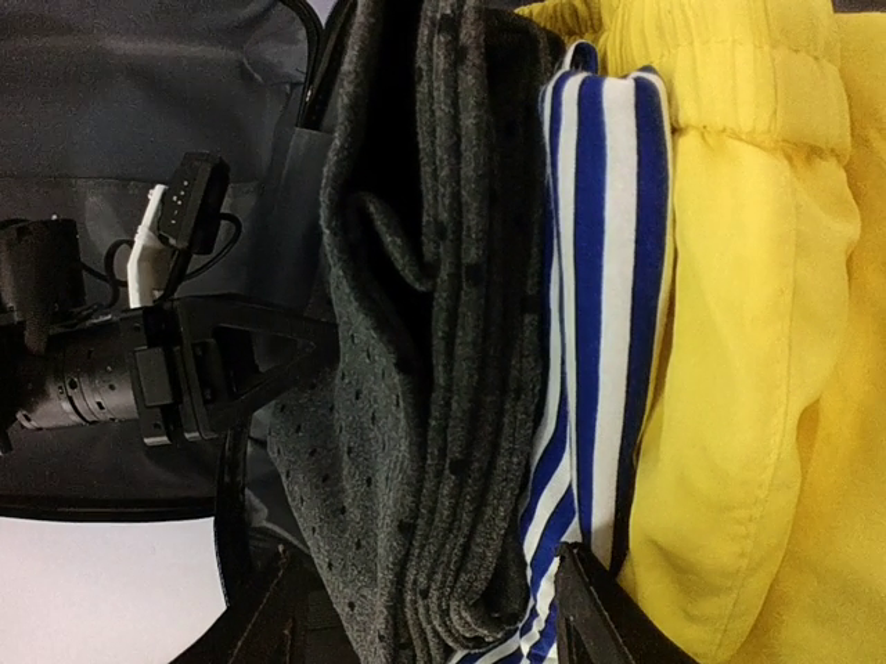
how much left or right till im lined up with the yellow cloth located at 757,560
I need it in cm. 5.2 centimetres right
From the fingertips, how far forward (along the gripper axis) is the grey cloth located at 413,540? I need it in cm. about 0.8 centimetres
